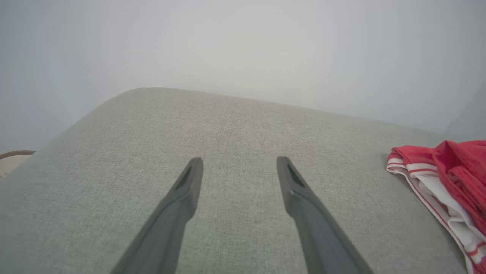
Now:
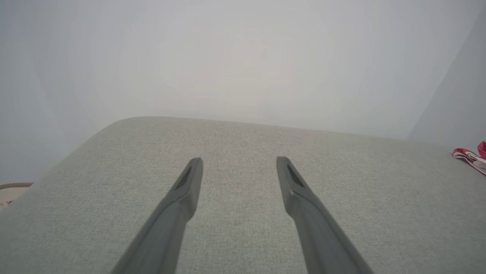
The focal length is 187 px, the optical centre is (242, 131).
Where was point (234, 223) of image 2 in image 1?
[255, 220]
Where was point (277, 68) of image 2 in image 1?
[305, 41]
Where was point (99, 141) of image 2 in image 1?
[104, 111]
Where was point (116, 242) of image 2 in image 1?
[115, 232]
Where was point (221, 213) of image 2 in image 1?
[238, 206]
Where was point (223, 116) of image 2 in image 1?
[239, 93]
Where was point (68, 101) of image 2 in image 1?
[78, 68]
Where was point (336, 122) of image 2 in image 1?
[364, 108]
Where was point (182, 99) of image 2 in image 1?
[197, 72]
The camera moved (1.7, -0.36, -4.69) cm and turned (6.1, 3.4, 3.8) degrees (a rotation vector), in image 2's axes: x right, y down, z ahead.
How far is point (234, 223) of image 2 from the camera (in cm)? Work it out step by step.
In image 1: (255, 220)
Lens distortion: small
Without the rotation = (255, 220) rotated by (-6.1, -3.4, -3.8) degrees = (251, 245)
Disparity in y = 245 - 223 = 22 px
Pixels from centre = 245 - 131 = 114 px
Depth = (focal length * move down - pixels from centre * move ahead) / disparity = (187 * (-0.36) - 114 * (-4.69)) / 22 = (-67.32 - (-534.66)) / 22 = 467.34 / 22 = 21.2 cm
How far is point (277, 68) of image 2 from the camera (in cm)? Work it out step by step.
In image 1: (305, 41)
Lens distortion: small
Without the rotation = (305, 41) rotated by (-6.1, -3.4, -3.8) degrees = (285, 62)
Disparity in x = 285 - 277 = 8 px, too small to triangulate
Depth ≈ 58.8 cm
